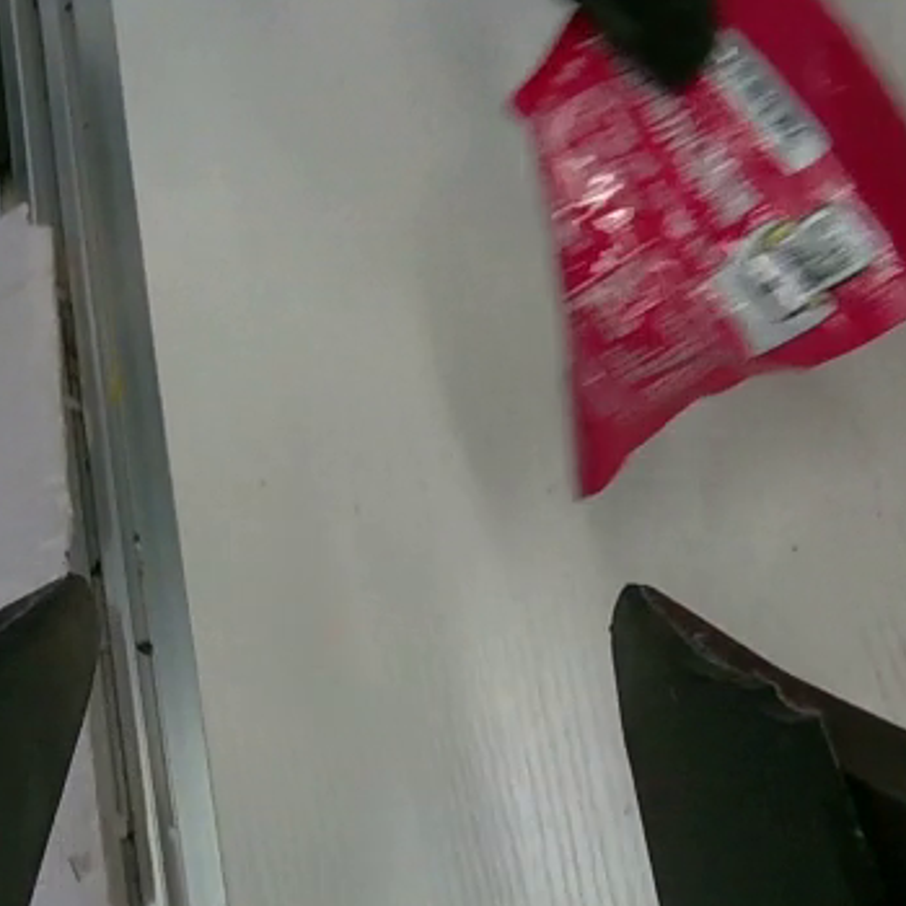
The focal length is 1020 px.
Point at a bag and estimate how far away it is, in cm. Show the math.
Pixel: (754, 221)
Edges: (551, 50), (794, 367)
Apparent size = sqrt((794 - 551)^2 + (367 - 50)^2) = 399 px
Actual size: about 7.8 cm
Distance = focal length * actual size / apparent size = 1020 * 7.8 / 399 = 19.9 cm
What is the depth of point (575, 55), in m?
0.197
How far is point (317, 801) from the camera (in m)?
0.322
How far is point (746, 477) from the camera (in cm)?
28.9
